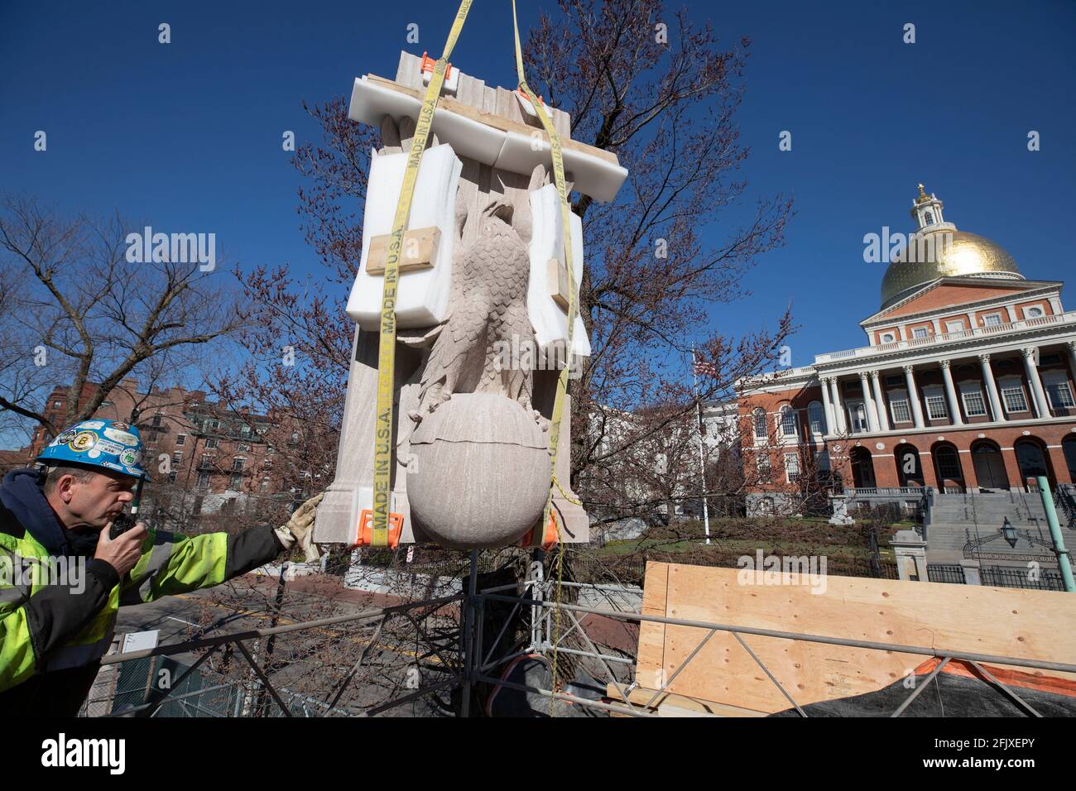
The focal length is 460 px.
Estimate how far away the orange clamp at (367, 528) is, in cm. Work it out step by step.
Opposite edges: (356, 527), (401, 533)
Real size ≈ 21.9 cm
Size in pixels = √((401 − 356)² + (533 − 527)²) = 45 px
Depth = focal length × real size ÷ size in pixels = 460 × 21.9 ÷ 45 = 223.9 cm
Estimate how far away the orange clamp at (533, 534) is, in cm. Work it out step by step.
Opposite edges: (555, 511), (522, 548)
Real size ≈ 27.9 cm
Size in pixels = √((555 − 522)² + (548 − 511)²) = 50 px
Depth = focal length × real size ÷ size in pixels = 460 × 27.9 ÷ 50 = 256.7 cm
